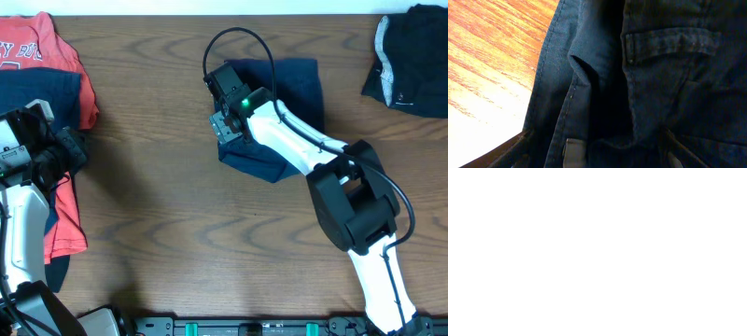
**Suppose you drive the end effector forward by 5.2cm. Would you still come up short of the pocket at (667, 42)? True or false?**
False.

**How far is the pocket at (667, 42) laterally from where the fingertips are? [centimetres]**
From here, 4.6cm right.

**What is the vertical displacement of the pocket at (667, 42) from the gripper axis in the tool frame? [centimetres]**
Moving 5.5cm up aligns it.

